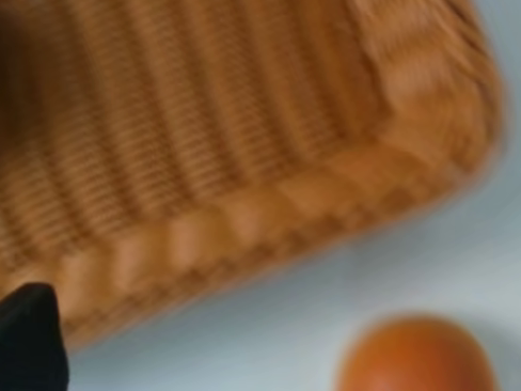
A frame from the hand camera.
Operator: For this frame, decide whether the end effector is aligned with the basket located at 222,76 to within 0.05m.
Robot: yes
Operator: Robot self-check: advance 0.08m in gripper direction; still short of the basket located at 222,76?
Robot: yes
